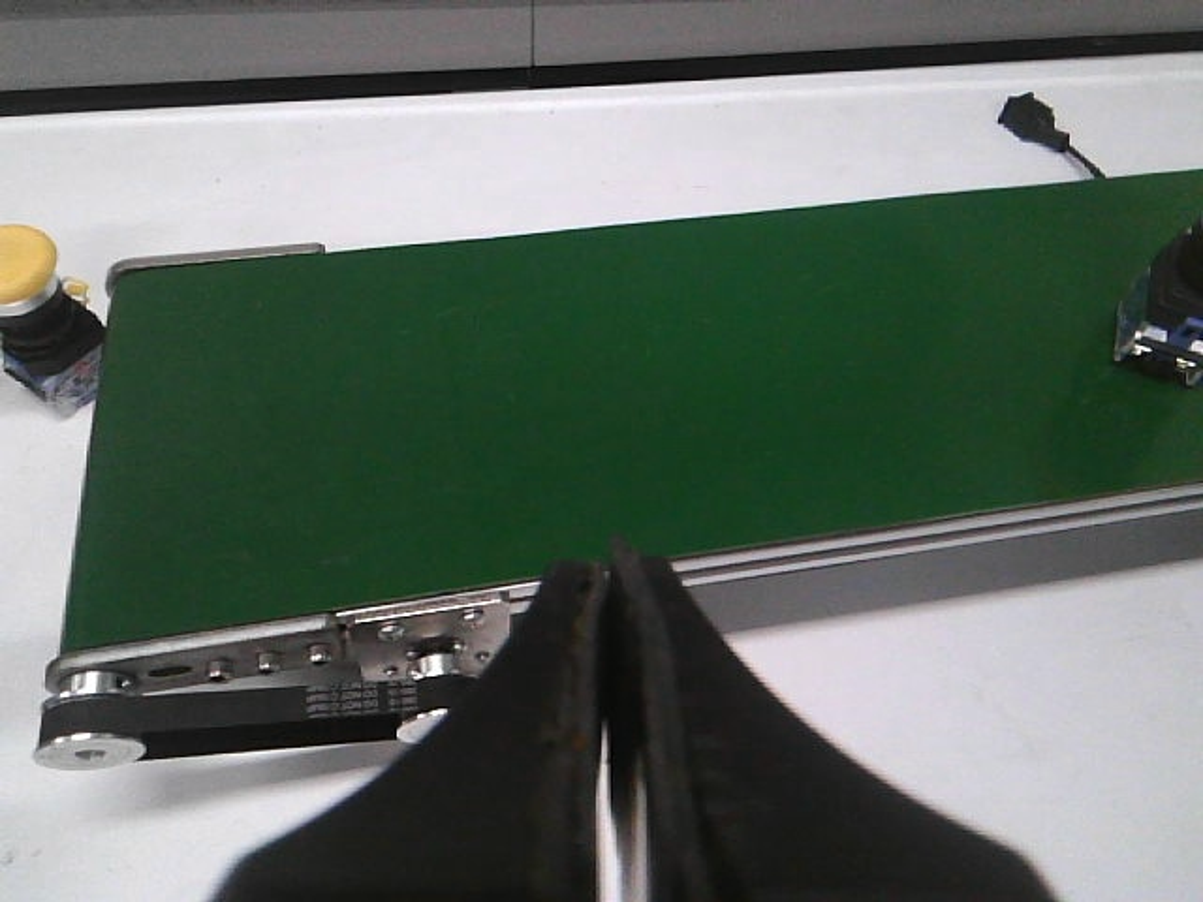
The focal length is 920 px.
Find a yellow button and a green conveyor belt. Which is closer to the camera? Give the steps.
Yellow button: at (27, 248), depth ≈ 34.5 cm
Green conveyor belt: at (335, 431), depth ≈ 31.3 cm
Compare the depths: 31.3 < 34.5
Closer: green conveyor belt
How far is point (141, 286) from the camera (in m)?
0.34
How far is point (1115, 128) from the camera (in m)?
0.55
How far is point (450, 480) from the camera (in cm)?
30.5
